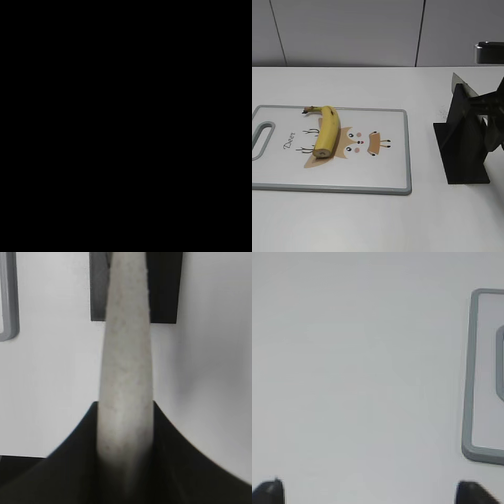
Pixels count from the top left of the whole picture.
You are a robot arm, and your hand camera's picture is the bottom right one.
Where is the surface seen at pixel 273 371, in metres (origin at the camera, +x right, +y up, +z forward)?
(-0.110, 0.007, 0.471)

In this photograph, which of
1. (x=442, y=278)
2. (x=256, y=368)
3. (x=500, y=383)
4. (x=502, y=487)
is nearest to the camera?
(x=502, y=487)

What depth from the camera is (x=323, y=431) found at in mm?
416

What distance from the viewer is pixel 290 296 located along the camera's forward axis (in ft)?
1.83

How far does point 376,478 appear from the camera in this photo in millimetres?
379

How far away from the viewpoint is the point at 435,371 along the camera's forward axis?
45.8 centimetres

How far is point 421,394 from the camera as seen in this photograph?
1.439 feet

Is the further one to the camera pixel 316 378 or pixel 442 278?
pixel 442 278

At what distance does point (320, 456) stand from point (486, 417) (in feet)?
0.50

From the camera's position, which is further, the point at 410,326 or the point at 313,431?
the point at 410,326

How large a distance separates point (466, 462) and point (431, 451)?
3.1 cm

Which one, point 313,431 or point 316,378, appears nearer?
point 313,431

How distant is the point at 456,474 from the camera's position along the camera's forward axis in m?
0.38

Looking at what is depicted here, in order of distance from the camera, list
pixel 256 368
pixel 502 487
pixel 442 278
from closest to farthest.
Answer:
1. pixel 502 487
2. pixel 256 368
3. pixel 442 278

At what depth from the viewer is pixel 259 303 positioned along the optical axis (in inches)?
21.70

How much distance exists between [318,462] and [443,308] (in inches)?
9.36

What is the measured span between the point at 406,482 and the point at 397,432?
0.05m

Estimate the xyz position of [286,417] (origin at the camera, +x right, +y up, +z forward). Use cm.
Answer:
(-8.8, -3.8, 42.9)

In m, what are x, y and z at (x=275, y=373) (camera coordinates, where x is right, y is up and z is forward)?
(-0.108, 0.005, 0.469)

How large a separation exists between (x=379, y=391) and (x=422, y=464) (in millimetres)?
92

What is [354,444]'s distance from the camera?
15.91 inches

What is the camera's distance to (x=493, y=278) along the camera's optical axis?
55.2 centimetres

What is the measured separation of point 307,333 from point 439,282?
0.17 m
